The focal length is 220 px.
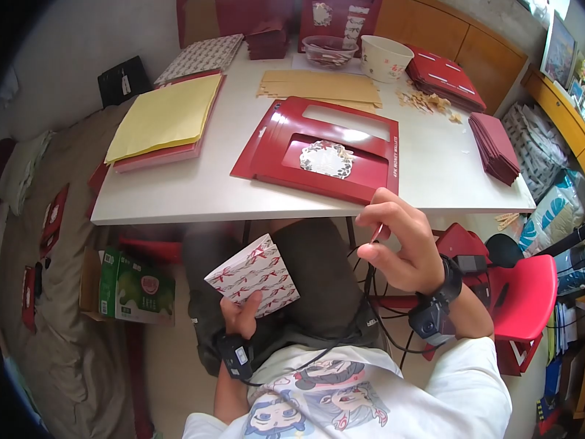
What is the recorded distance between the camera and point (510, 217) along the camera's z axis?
2.641 feet

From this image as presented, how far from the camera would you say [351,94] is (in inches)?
15.69

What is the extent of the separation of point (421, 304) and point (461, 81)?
2.069ft

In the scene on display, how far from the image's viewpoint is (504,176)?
0.295 meters

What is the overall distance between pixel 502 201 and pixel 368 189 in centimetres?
30.7

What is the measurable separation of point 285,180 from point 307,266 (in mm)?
142

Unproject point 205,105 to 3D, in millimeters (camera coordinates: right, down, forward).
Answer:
(-152, -191, 326)

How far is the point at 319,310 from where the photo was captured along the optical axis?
34.3 cm

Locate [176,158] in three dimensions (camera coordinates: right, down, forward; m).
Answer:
(-0.181, -0.093, 0.303)

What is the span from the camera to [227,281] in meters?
0.236

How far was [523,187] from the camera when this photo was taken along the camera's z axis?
0.997 feet

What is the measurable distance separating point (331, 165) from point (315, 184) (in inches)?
1.35

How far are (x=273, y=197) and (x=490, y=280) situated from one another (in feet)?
2.231

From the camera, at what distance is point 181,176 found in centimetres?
31.4

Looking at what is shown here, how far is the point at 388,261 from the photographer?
156mm

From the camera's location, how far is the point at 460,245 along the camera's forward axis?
0.543 meters

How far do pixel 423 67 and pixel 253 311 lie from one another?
2.205 ft

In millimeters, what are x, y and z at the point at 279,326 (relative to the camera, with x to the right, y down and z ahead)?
(-28, 203, 394)

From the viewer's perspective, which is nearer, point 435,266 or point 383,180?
point 435,266

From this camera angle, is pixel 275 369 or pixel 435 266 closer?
pixel 435 266
